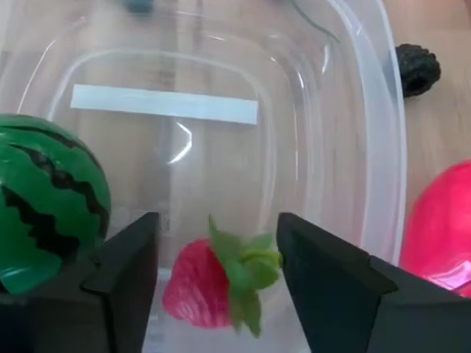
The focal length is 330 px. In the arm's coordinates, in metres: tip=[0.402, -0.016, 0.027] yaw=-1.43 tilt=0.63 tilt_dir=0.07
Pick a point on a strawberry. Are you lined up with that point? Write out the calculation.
Strawberry: pixel (213, 285)
Spot straight below the gripper: (221, 233)
Offset right in the image ≈ -0.004 m
Offset up in the image ≈ -0.019 m
Image right, in the arm's axes = (cos(yaw), sin(yaw)) = (cos(-1.43), sin(-1.43)) = (0.140, -0.990)
Image up, in the arm's axes = (-sin(yaw), cos(yaw)) = (0.990, 0.140)
Move = offset right × image right + offset up × image up = -0.004 × (0.140, -0.990) + (-0.019) × (0.990, 0.140) = (-0.019, 0.001) m
Goal = tip + move = (0.402, -0.016) + (-0.019, 0.001) = (0.383, -0.015) m
Distance to move = √((-0.019)² + 0.001²) = 0.019 m
Lined up (within 0.02 m)? 0.019 < 0.02, so yes
